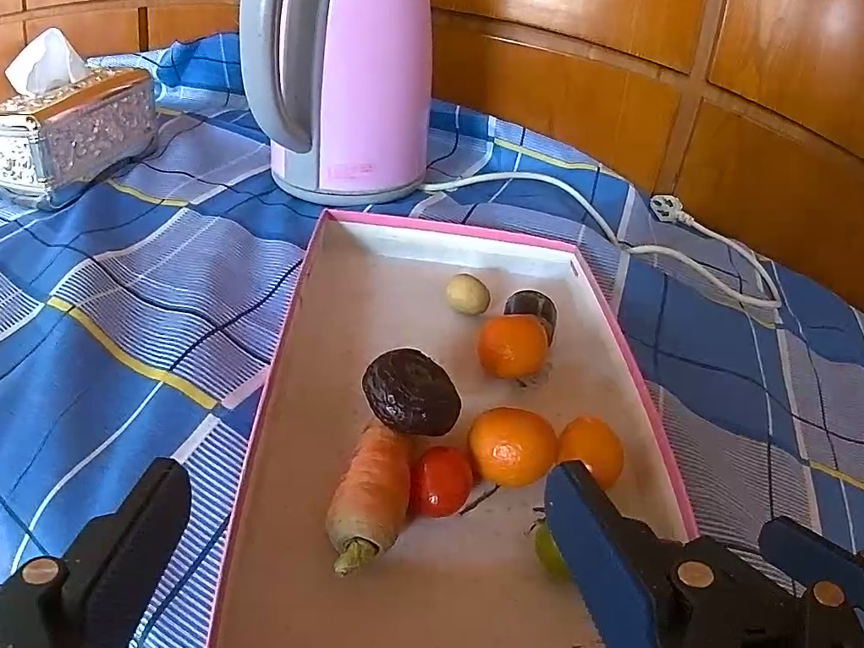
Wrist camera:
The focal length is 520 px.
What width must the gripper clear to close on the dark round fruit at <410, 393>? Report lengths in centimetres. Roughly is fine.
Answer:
About 4 centimetres.
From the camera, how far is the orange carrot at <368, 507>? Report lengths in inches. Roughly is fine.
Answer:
7 inches.
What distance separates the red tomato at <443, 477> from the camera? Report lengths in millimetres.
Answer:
It's about 203 millimetres away.
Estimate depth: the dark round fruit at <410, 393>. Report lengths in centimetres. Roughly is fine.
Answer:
Estimated at 21 centimetres.
